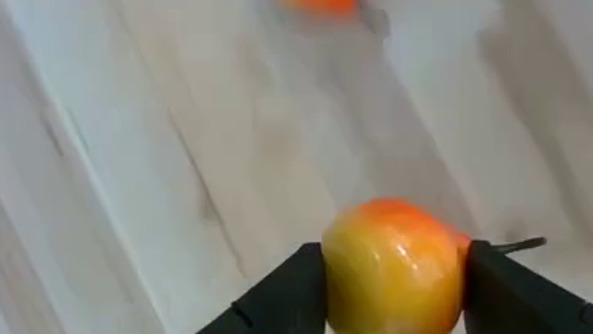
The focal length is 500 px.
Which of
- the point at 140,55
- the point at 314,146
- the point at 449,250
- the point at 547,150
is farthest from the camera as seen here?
the point at 140,55

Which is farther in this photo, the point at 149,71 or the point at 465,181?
the point at 149,71

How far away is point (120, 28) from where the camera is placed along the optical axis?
216mm

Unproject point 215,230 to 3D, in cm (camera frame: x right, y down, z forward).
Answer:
(-3.2, 2.6, 20.7)

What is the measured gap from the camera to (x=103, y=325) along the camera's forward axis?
22.4 cm

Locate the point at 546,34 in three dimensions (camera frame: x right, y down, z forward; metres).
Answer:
(0.088, -0.047, 0.169)

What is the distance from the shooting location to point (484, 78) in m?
0.17

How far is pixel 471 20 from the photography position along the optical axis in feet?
0.58

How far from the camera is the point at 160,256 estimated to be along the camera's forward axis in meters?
0.21

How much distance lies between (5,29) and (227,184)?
121mm

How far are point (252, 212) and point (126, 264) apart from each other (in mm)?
61

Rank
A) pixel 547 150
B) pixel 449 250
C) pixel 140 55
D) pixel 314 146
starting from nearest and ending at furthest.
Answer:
pixel 449 250
pixel 547 150
pixel 314 146
pixel 140 55

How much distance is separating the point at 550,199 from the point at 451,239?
0.304 feet

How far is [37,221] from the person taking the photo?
0.758 ft

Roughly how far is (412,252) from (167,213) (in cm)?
14.2

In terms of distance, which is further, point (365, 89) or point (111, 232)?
point (111, 232)

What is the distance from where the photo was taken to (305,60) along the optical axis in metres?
0.19

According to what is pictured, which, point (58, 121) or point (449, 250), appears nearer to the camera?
point (449, 250)

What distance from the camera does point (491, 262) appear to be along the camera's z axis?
3.48 inches

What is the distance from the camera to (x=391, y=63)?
185 millimetres

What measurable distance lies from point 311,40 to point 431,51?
0.04 metres

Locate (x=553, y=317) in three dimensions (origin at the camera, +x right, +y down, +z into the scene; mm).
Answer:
(36, 21, 66)
